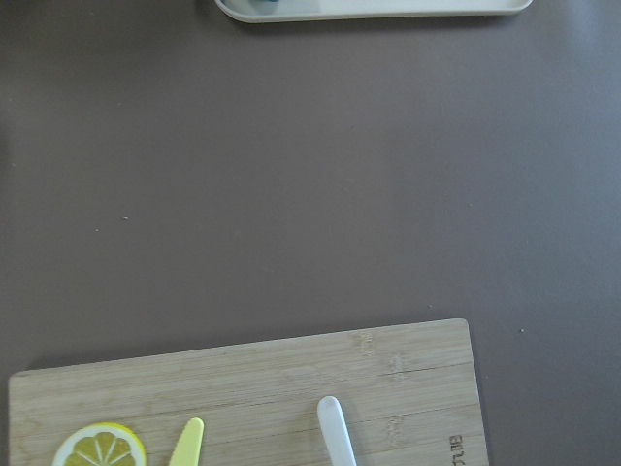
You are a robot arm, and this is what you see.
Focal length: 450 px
depth of the spot at pixel [457, 15] (cm) = 41.8
the spot at pixel [18, 94] depth value (cm) = 34.6
depth of the spot at pixel [159, 234] (cm) = 34.5
the spot at pixel [48, 261] distance from lens (cm) = 32.8
d(the spot at pixel [182, 238], the spot at pixel [507, 47]) (cm) = 34.7
3D dist the spot at pixel [18, 94] to the spot at pixel [104, 191] (cm) = 10.1
